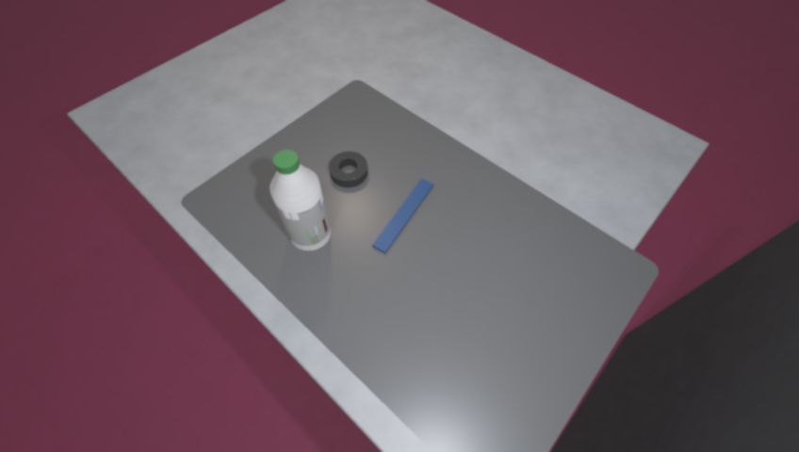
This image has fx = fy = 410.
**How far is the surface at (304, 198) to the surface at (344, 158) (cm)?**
19.9 centimetres

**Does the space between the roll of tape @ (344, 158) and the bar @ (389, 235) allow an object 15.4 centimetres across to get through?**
No

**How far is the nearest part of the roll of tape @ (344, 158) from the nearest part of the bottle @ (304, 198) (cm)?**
6.9 centimetres

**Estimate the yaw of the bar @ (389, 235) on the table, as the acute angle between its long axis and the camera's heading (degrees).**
31 degrees

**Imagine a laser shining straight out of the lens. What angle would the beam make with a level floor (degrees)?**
58 degrees

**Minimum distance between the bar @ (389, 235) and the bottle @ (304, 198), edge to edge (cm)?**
7.0 centimetres

